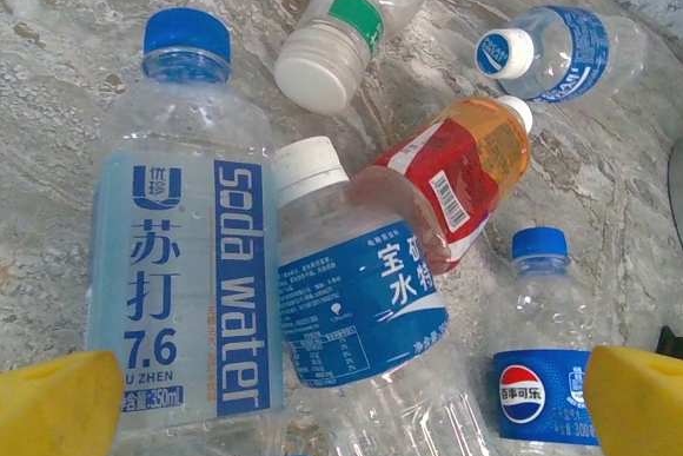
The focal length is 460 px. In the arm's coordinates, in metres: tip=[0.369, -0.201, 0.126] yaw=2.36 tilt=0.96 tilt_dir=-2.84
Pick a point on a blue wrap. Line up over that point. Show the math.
Blue wrap: pixel (356, 295)
Where the gripper would land: (253, 375)
Gap right in the image ≈ 0.034 m
Gap up in the image ≈ 0.025 m
Image right, in the arm's axes = (cos(yaw), sin(yaw)) = (cos(2.36), sin(2.36)) = (-0.710, 0.704)
Image up, in the arm's axes = (-sin(yaw), cos(yaw)) = (-0.704, -0.710)
Move = gap right * image right + gap up * image up = 0.034 * (-0.710, 0.704) + 0.025 * (-0.704, -0.710) = (-0.042, 0.006) m
Target = tip + move = (0.369, -0.201) + (-0.042, 0.006) = (0.327, -0.195) m
Length of the move = sqrt((-0.042)^2 + 0.006^2) = 0.042 m
Lined up already (within 0.02 m)? 0.042 >= 0.02, so no
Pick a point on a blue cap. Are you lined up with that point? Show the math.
Blue cap: pixel (187, 32)
Where the gripper would land: (253, 375)
Gap right in the image ≈ -0.029 m
Gap up in the image ≈ 0.116 m
Image right, in the arm's axes = (cos(yaw), sin(yaw)) = (cos(2.36), sin(2.36)) = (-0.710, 0.704)
Image up, in the arm's axes = (-sin(yaw), cos(yaw)) = (-0.704, -0.710)
Move = gap right * image right + gap up * image up = -0.029 * (-0.710, 0.704) + 0.116 * (-0.704, -0.710) = (-0.061, -0.103) m
Target = tip + move = (0.369, -0.201) + (-0.061, -0.103) = (0.308, -0.304) m
Length of the move = sqrt((-0.061)^2 + (-0.103)^2) = 0.120 m
Lined up (within 0.02 m)? 0.120 >= 0.02, so no
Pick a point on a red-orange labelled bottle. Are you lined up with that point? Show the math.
Red-orange labelled bottle: pixel (450, 170)
Where the gripper would land: (253, 375)
Gap right in the image ≈ 0.083 m
Gap up in the image ≈ 0.082 m
Image right, in the arm's axes = (cos(yaw), sin(yaw)) = (cos(2.36), sin(2.36)) = (-0.710, 0.704)
Image up, in the arm's axes = (-sin(yaw), cos(yaw)) = (-0.704, -0.710)
Move = gap right * image right + gap up * image up = 0.083 * (-0.710, 0.704) + 0.082 * (-0.704, -0.710) = (-0.117, 0.000) m
Target = tip + move = (0.369, -0.201) + (-0.117, 0.000) = (0.252, -0.201) m
Length of the move = sqrt((-0.117)^2 + 0.000^2) = 0.117 m
Lined up (within 0.02 m)? 0.117 >= 0.02, so no
